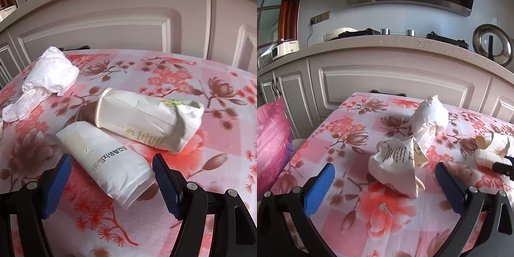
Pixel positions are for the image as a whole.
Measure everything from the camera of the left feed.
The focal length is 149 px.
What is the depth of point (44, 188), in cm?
7.3
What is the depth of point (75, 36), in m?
0.366
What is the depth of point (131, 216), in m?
0.103
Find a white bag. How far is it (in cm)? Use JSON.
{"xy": [51, 76], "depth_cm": 19.7}
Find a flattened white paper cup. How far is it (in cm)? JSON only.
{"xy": [105, 155], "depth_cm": 11.2}
